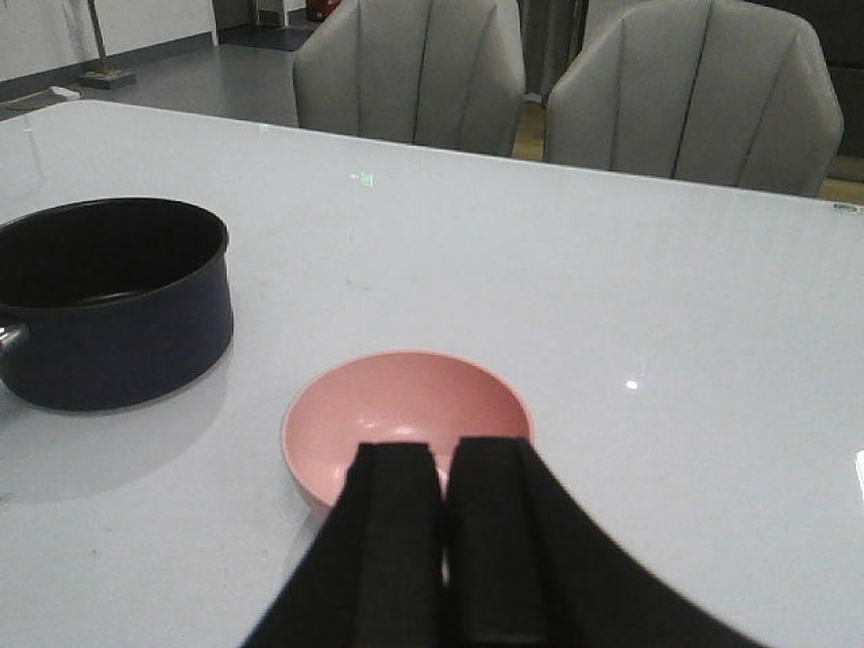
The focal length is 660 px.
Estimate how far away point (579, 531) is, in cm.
9.2
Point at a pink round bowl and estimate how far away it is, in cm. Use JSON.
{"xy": [424, 397], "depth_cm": 41.5}
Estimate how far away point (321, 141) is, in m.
0.945
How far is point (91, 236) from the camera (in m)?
0.528
